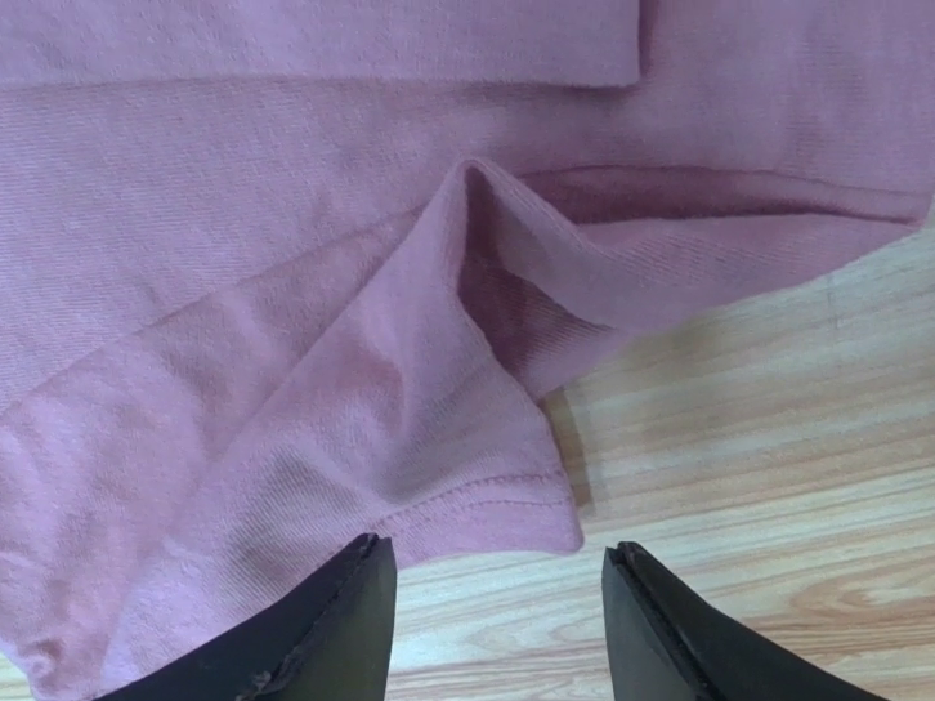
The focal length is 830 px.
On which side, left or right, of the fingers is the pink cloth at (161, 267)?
Left
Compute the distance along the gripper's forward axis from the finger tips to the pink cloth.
About 45 millimeters
